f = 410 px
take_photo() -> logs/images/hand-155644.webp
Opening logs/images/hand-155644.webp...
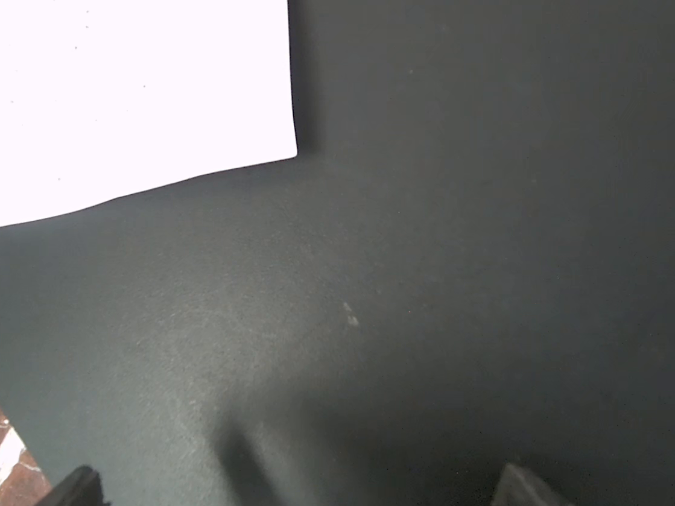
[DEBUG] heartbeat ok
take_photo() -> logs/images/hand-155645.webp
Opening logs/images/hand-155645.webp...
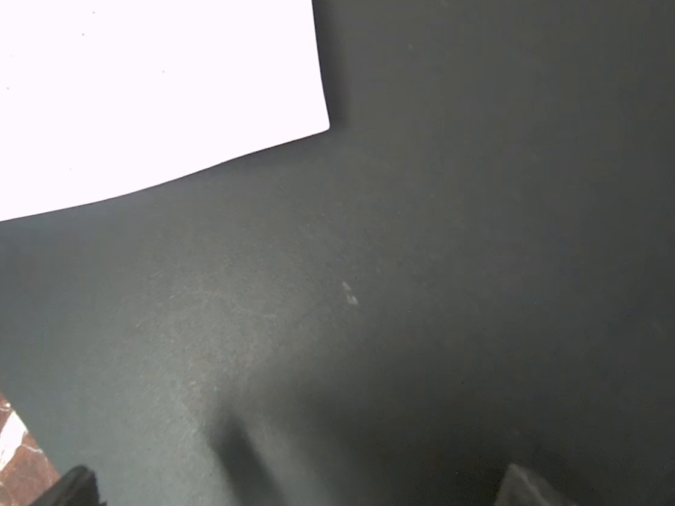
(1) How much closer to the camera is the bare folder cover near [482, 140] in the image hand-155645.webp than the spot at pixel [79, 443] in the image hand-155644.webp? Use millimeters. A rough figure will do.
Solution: 21 millimetres
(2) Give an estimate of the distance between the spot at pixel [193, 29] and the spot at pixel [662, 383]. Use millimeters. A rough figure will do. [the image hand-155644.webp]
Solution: 158 millimetres
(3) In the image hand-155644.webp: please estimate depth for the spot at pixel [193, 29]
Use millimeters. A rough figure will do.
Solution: 135 millimetres
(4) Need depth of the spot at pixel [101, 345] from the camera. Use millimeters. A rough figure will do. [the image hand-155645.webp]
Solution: 129 millimetres
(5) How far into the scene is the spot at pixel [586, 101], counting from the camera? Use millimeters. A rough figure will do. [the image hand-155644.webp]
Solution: 104 millimetres
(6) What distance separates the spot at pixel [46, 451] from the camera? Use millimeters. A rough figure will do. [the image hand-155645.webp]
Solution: 131 millimetres
